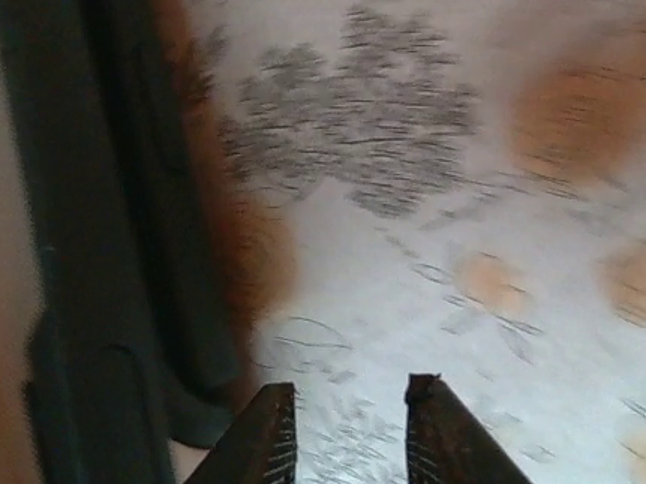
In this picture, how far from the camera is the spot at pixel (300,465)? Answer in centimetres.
About 18.3 cm
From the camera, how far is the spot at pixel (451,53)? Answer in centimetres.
About 14.9 cm
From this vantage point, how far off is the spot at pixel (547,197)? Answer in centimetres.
About 13.9 cm
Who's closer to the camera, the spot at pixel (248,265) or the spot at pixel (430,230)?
The spot at pixel (430,230)
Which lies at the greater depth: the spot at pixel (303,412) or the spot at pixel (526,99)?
The spot at pixel (303,412)
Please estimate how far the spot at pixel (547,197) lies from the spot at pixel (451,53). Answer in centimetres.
About 4.5 cm
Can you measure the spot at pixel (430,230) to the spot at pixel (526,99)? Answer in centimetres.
About 4.1 cm
